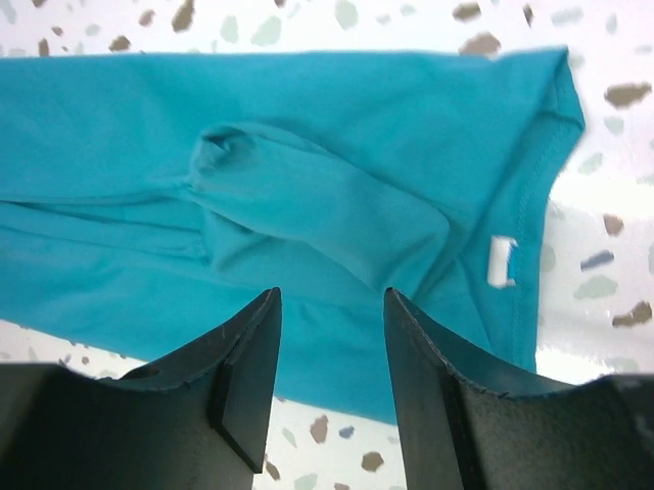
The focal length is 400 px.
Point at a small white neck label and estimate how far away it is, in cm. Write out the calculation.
Pixel: (503, 245)
Edge pixels: (501, 288), (503, 237)
Size in pixels = sqrt((503 - 501)^2 + (288 - 237)^2) = 51 px
True size: about 2.8 cm
Depth = focal length * true size / size in pixels = 400 * 2.8 / 51 = 22.0 cm
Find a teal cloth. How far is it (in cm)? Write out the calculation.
Pixel: (176, 184)
Edge pixels: (289, 54), (294, 398)
Size in pixels = sqrt((294 - 289)^2 + (398 - 54)^2) = 344 px
True size: about 22.0 cm
Depth = focal length * true size / size in pixels = 400 * 22.0 / 344 = 25.6 cm
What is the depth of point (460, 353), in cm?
8.7
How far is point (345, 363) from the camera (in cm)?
25.1
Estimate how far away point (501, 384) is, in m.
0.065
